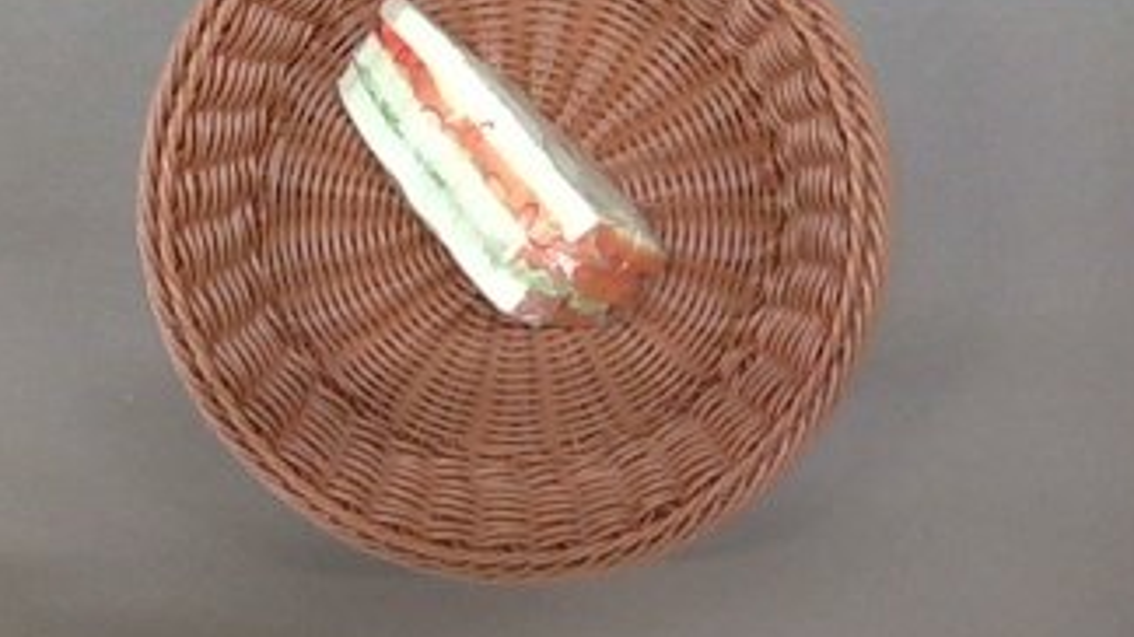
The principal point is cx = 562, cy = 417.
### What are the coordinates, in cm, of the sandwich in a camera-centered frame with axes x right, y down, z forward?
[-1.2, -6.8, 46.0]

